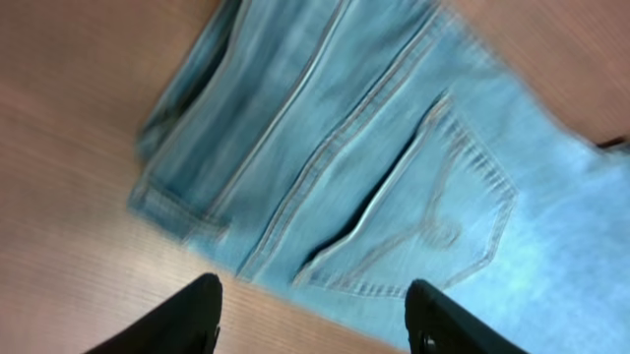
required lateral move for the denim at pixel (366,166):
right
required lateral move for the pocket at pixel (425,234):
right
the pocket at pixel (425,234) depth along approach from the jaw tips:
13cm
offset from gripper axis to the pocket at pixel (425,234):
right 9cm; down 8cm
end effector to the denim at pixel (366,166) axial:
13cm
